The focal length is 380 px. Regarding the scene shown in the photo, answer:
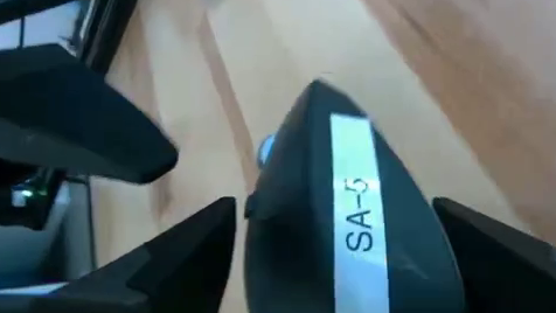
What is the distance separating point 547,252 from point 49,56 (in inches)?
5.81

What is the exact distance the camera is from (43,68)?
0.123 meters

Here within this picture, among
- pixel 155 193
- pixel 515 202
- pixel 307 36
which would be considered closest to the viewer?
pixel 515 202

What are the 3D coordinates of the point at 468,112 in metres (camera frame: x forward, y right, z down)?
(0.118, 0.062, -0.014)

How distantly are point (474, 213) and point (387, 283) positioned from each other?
4.0 centimetres

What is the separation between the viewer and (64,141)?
4.15 inches

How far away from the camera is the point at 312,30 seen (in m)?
0.183

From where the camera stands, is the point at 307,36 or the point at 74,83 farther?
the point at 307,36

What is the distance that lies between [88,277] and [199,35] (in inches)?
9.53

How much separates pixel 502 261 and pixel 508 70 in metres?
0.066

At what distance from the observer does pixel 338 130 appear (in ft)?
0.268

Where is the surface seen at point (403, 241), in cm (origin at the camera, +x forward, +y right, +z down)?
(6.8, 2.3, 1.6)

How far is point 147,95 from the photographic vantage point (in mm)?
352

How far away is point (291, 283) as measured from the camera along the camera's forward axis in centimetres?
7.6

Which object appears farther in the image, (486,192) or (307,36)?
(307,36)

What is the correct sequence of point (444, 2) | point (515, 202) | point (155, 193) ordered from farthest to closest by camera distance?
point (155, 193)
point (444, 2)
point (515, 202)

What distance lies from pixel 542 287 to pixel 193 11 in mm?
290

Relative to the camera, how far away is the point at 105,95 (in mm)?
120

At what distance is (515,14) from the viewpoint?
109 millimetres

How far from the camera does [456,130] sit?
121 millimetres

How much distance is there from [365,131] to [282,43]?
0.133 meters

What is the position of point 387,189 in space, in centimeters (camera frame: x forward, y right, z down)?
(7.3, 2.2, 0.7)

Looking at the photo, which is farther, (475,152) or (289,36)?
(289,36)
